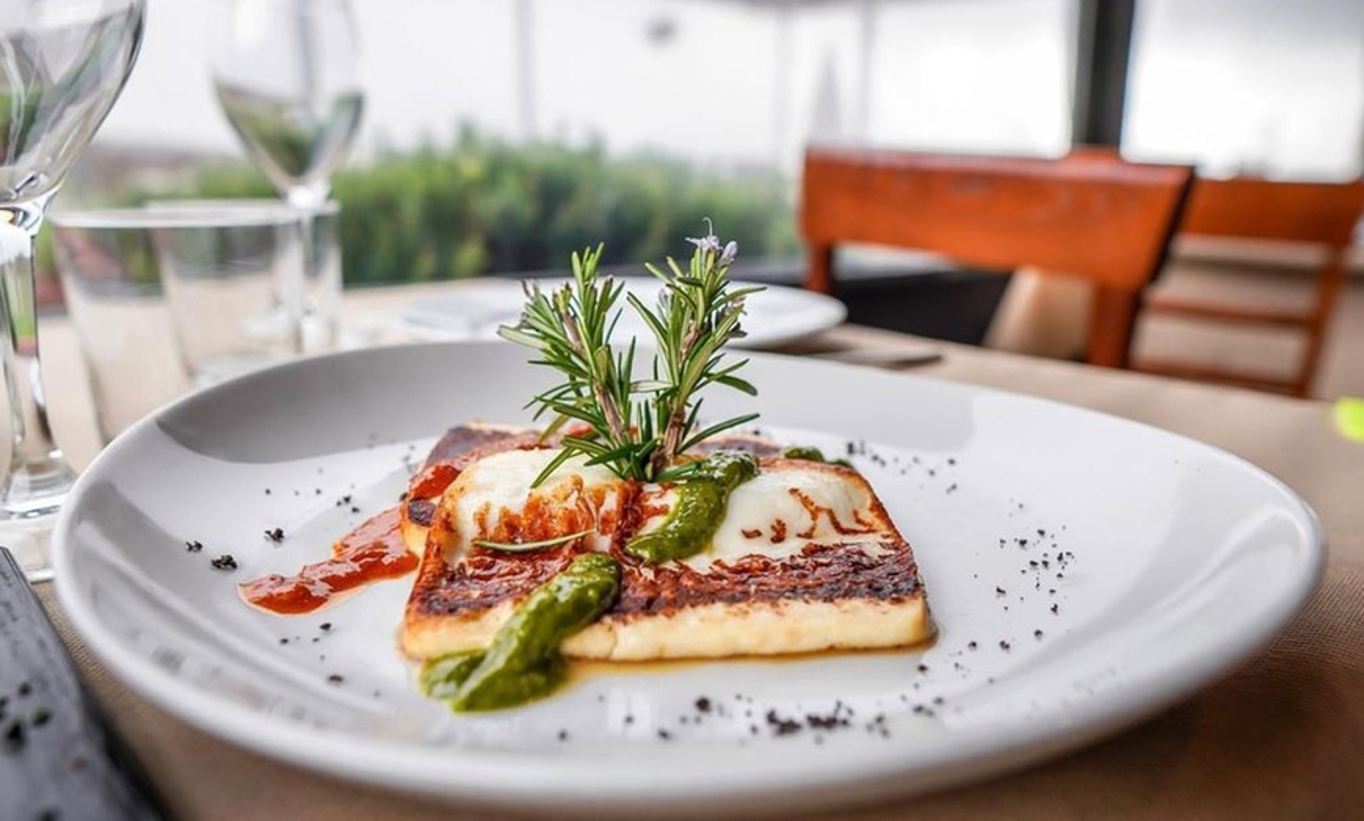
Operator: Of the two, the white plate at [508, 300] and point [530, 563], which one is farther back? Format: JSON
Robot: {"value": "white plate at [508, 300]"}
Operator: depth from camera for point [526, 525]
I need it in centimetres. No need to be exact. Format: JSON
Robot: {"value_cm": 37}
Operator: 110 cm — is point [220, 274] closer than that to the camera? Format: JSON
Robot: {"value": true}
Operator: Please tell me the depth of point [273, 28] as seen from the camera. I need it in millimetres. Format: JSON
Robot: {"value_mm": 562}
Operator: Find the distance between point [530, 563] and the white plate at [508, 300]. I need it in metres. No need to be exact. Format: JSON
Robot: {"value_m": 0.28}
